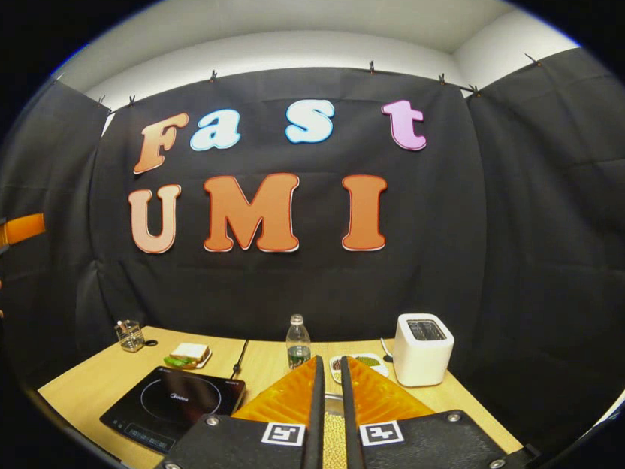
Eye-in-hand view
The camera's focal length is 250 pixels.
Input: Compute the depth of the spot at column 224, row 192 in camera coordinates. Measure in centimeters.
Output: 75.1 centimeters or so.
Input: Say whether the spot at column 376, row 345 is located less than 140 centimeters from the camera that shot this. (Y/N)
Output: Y
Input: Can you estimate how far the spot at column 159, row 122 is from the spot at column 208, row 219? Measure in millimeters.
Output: About 612 millimeters apart.
